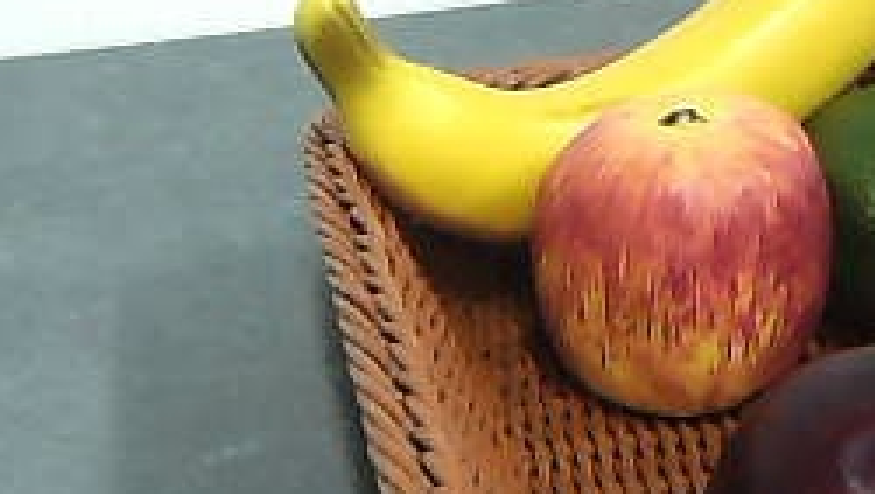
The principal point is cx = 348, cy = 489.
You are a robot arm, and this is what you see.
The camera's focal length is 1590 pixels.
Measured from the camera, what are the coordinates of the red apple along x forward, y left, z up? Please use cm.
[34.4, -7.2, 5.1]
